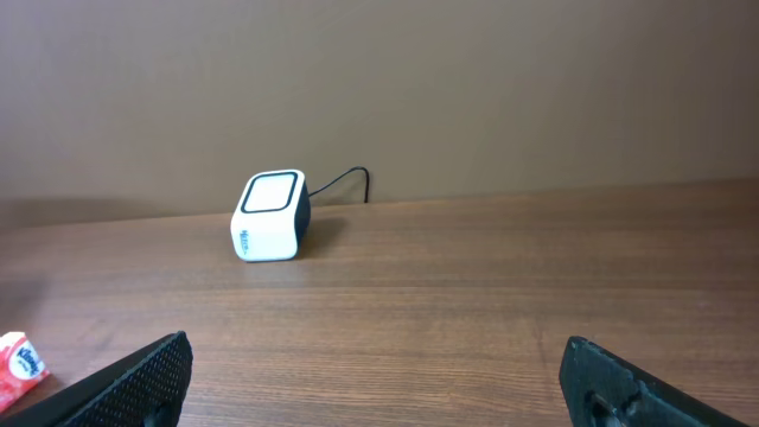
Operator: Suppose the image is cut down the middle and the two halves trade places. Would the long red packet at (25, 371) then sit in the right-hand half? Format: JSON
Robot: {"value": "yes"}
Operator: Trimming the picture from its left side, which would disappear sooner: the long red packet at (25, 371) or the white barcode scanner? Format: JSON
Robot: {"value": "the long red packet"}
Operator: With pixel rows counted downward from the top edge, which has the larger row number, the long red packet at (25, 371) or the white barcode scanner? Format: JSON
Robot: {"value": "the long red packet"}
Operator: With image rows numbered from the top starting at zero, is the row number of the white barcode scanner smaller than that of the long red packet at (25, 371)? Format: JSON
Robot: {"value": "yes"}
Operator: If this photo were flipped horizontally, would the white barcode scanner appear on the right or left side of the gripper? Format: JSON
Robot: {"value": "right"}
